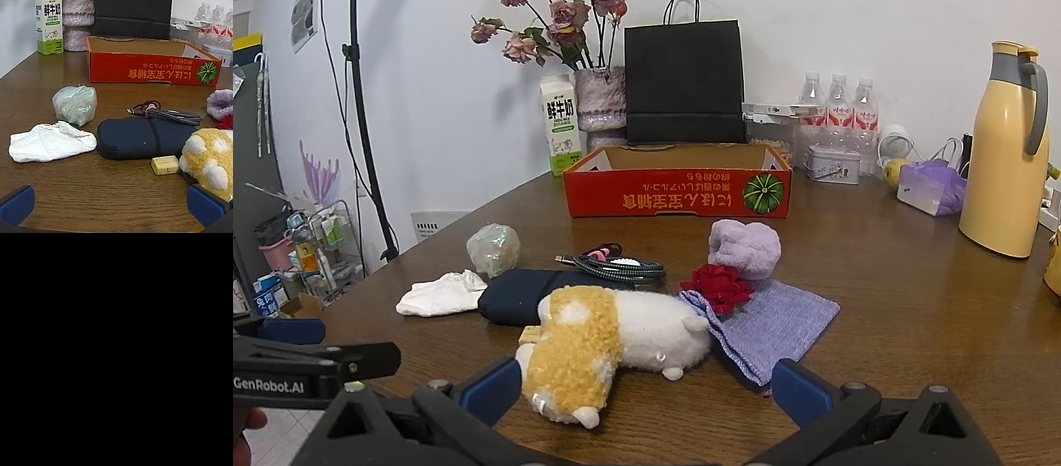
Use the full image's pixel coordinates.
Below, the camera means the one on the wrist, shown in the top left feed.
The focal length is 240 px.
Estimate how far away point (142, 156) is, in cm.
29.8
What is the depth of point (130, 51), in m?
0.73
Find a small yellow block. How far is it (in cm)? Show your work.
Pixel: (165, 165)
Edge pixels: (151, 167), (178, 163)
Size in the image = √((178 − 151)² + (167 − 163)²) = 27 px
Real size ≈ 3.4 cm
Distance = focal length × real size / size in the image = 240 × 3.4 / 27 = 30.2 cm
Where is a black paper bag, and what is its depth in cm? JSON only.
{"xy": [135, 1], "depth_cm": 72.0}
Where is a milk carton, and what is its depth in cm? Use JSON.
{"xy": [49, 21], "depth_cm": 71.6}
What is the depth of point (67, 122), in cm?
35.5
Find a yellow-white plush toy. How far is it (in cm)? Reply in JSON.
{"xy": [218, 161], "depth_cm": 22.6}
